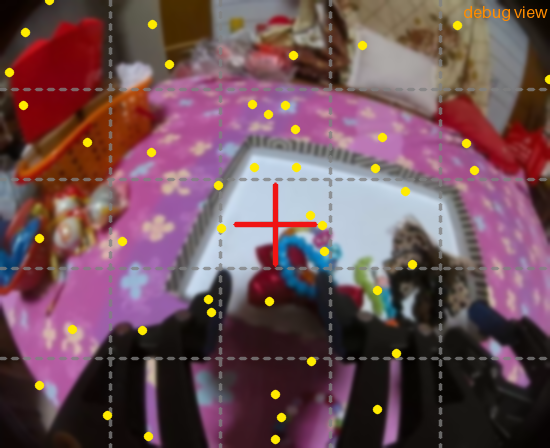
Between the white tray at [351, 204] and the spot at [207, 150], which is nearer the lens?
Should be the white tray at [351, 204].
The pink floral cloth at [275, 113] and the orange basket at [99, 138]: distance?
About 34.2 centimetres apart.
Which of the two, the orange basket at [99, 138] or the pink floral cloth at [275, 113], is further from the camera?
The pink floral cloth is the farther one.
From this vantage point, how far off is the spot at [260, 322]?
Roughly 17.2 centimetres.
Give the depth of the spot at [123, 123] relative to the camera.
That's 28.7 centimetres.
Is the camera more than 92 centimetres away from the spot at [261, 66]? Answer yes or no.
no
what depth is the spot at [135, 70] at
27.3 centimetres from the camera.
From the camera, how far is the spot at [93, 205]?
Roughly 20.1 centimetres from the viewpoint.
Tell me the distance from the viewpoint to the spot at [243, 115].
About 39.1 centimetres from the camera.
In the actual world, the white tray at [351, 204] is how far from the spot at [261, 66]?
I get 66.0 centimetres.
